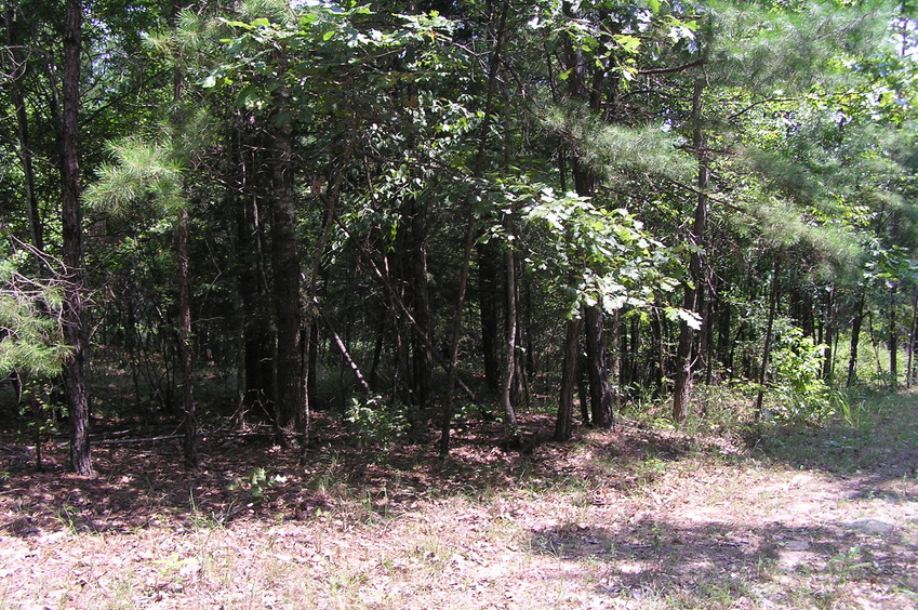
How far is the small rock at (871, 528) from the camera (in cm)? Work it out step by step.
Opposite edges: (849, 524), (892, 531)
Actual size ≈ 36.3 cm
Apparent size = √((892 − 849)² + (531 − 524)²) = 44 px
Focal length ≈ 590 px
Depth = focal length × actual size ÷ apparent size = 590 × 36.3 ÷ 44 = 486.8 cm
